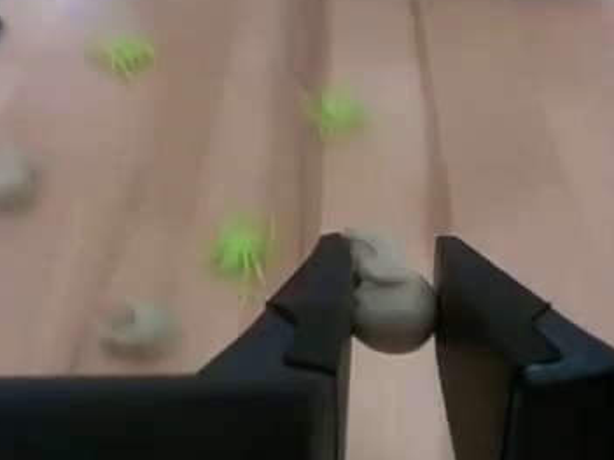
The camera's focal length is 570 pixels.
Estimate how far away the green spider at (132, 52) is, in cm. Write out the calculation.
Actual span ≈ 2.2 cm
Opposite edges: (109, 67), (149, 42)
Span in the image = √((149 - 109)² + (67 - 42)²) = 47 px
Depth = focal length × actual span / span in the image = 570 × 2.2 / 47 = 26.7 cm
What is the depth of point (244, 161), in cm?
22.5
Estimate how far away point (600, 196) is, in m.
0.214
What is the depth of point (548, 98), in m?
0.251
